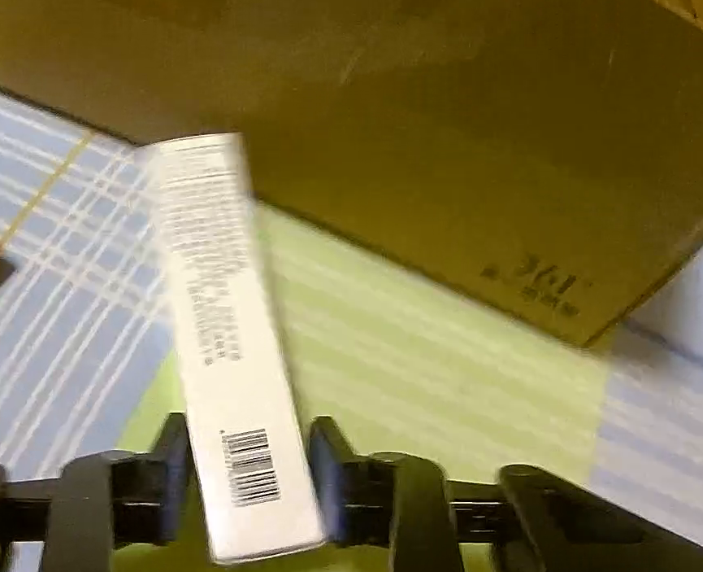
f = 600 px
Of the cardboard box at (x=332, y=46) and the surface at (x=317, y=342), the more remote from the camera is the surface at (x=317, y=342).
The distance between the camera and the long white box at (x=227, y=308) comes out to fifteen centimetres.
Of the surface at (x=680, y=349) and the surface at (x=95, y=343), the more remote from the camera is the surface at (x=680, y=349).
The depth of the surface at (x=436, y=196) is eighteen centimetres.
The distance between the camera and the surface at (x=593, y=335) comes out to twenty centimetres.
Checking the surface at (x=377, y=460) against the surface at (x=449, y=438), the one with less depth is the surface at (x=377, y=460).
